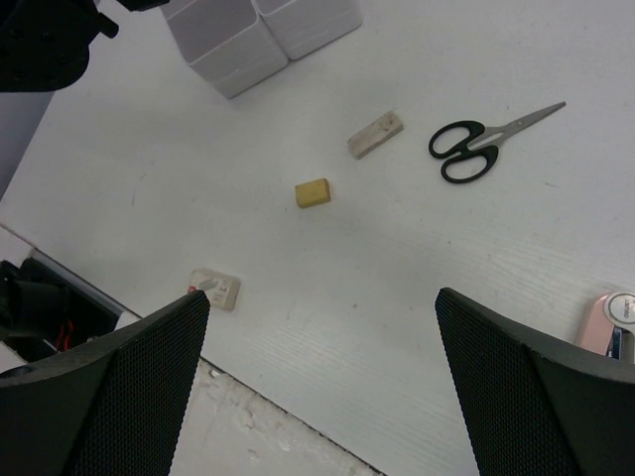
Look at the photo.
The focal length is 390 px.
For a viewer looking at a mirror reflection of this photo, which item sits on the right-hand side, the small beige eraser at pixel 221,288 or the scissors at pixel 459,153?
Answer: the small beige eraser
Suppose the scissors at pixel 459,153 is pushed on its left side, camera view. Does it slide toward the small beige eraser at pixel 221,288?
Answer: no
